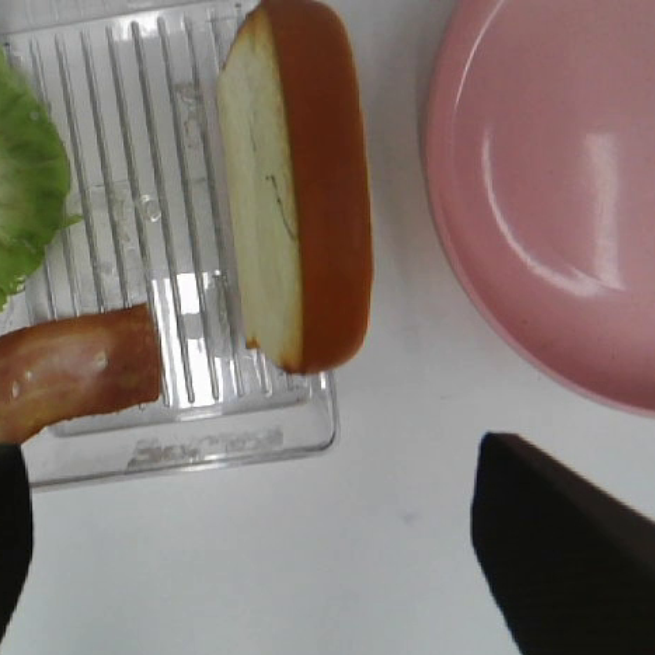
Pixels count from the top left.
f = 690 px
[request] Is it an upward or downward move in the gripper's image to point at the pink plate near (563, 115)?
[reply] up
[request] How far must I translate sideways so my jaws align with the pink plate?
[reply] right 0.131 metres
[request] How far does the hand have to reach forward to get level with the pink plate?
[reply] 0.188 metres
